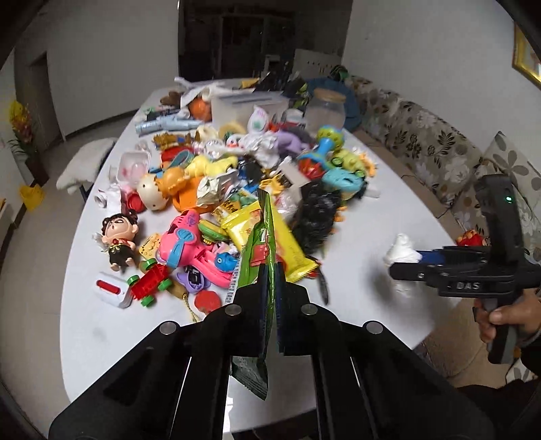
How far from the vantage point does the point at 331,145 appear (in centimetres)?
41.1

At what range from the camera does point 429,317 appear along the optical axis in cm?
23.7

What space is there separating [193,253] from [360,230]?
279 mm

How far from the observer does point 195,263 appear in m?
0.239

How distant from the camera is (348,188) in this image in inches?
13.12

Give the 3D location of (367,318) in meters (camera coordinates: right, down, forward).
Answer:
(0.130, 0.135, 0.243)

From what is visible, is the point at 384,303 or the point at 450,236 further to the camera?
the point at 450,236

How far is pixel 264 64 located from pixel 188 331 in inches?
214.98

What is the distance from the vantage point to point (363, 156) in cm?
47.8

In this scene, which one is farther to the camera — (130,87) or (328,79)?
(130,87)

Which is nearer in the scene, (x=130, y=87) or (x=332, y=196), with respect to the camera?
(x=332, y=196)

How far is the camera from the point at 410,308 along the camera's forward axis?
250mm

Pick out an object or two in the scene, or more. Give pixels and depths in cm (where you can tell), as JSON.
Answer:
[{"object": "red toy car", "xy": [150, 279], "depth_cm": 22.1}, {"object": "pink toy", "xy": [189, 247], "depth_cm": 23.8}, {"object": "floral sofa", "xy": [433, 142], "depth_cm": 104.4}, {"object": "green snack wrapper", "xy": [262, 244]}, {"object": "doll", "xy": [120, 242], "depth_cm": 23.8}, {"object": "plastic box", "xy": [243, 105], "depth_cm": 44.5}]

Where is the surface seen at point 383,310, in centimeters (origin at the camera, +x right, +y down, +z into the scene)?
(16.1, 13.1, 25.1)

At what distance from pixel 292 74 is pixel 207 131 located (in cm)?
35.4

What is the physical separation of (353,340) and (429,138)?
1.584 m

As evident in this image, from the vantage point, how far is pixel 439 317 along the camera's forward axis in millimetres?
236

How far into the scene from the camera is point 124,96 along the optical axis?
89.01 inches
